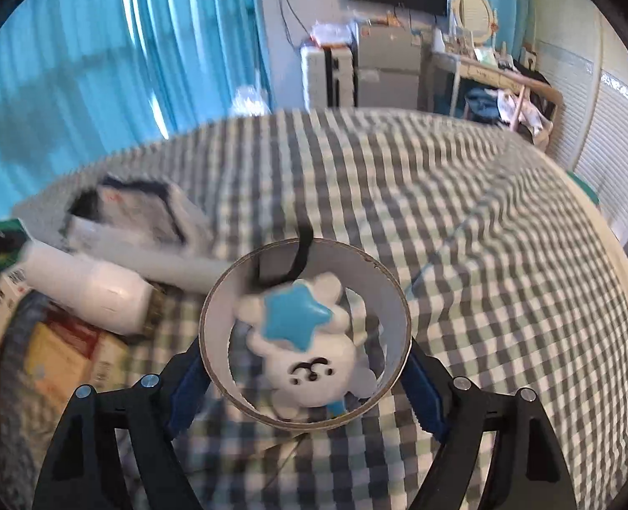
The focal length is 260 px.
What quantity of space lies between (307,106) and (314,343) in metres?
1.638

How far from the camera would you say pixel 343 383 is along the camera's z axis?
0.099 metres

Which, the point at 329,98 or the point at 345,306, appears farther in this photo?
the point at 329,98

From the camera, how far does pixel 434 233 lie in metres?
0.183

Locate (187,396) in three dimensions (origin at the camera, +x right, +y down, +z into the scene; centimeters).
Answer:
(-4.3, 4.8, 7.0)

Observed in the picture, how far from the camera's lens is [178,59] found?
125.9 centimetres

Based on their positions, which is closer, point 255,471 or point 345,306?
point 255,471

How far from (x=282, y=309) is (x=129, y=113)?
1920mm

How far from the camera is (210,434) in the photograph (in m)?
0.103

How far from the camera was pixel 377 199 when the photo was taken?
0.667 feet

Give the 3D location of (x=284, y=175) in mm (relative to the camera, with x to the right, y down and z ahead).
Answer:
(-25, -68, 210)

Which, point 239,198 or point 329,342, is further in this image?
point 239,198

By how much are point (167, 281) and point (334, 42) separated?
1500 mm

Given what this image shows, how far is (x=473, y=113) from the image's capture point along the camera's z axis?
42.79 inches

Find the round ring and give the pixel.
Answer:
(307,335)

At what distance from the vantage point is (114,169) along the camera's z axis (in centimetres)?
26.6

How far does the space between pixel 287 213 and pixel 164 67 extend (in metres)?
2.031

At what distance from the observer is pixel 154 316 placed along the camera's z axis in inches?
5.69
